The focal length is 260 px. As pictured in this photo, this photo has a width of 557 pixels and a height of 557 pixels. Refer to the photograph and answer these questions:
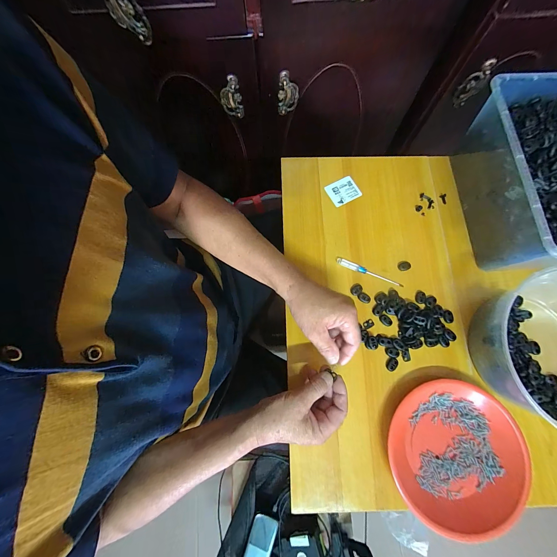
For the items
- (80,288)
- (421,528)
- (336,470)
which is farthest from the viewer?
(421,528)

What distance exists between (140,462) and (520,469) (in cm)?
52.4

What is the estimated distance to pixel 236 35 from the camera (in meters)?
0.422

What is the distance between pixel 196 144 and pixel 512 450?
0.834 m

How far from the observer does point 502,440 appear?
381 mm

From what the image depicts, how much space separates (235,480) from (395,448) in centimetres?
42.2

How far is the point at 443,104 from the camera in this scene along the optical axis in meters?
0.538

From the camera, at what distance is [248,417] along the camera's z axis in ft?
1.088

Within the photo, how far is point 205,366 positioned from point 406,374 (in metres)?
0.318

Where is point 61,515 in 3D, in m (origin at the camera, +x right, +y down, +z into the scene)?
(-0.154, 0.168, 0.183)

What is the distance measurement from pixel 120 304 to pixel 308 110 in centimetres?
57.0

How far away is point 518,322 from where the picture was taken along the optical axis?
431mm

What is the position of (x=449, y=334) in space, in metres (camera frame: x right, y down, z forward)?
(0.285, 0.093, 0.428)

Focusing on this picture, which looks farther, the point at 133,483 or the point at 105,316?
the point at 133,483

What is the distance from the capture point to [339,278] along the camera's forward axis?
45.3 centimetres

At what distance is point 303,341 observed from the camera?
426mm

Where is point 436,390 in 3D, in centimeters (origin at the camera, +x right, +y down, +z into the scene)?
(24.2, 17.1, 39.3)

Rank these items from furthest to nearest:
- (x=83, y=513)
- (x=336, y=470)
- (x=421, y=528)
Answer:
(x=421, y=528) > (x=336, y=470) > (x=83, y=513)

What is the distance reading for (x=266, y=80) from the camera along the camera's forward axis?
500 mm

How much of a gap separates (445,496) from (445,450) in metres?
0.058

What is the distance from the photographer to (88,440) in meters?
0.192

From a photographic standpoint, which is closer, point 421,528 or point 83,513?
point 83,513

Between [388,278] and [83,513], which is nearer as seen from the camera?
[83,513]
